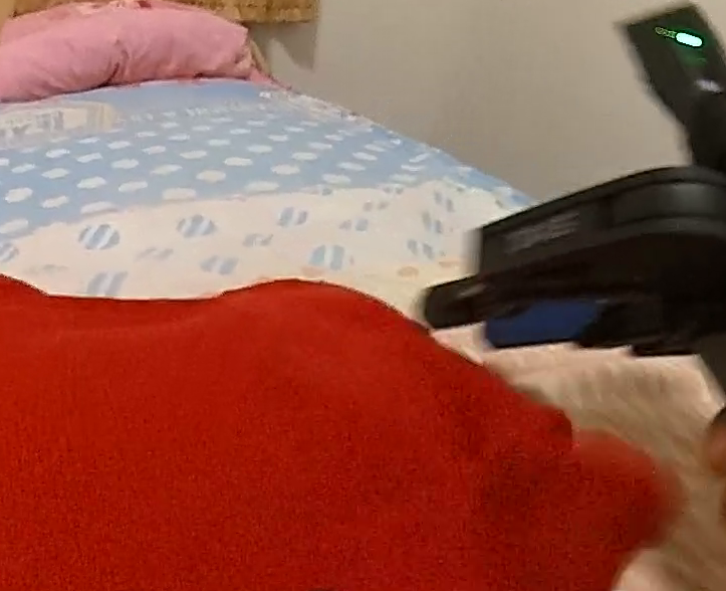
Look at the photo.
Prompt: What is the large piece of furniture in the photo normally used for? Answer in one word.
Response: Sleeping

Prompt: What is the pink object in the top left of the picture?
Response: A pillow

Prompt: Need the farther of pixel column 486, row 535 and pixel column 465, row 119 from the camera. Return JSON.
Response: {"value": "pixel column 465, row 119"}

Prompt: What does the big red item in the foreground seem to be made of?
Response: Soft fabric

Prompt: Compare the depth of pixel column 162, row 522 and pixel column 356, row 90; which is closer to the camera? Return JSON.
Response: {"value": "pixel column 162, row 522"}

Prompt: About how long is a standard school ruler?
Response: About 30 centimetres

